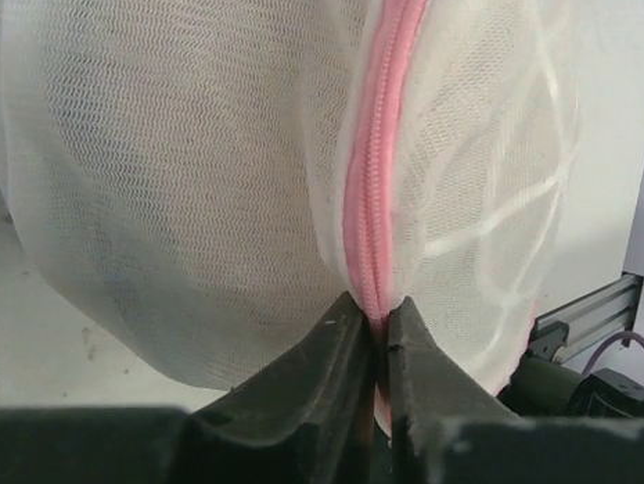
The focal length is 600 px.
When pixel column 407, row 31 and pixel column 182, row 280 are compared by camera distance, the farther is pixel column 182, row 280.
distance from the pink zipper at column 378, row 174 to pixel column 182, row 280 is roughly 0.059 meters
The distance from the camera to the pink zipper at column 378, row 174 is 0.120 meters.
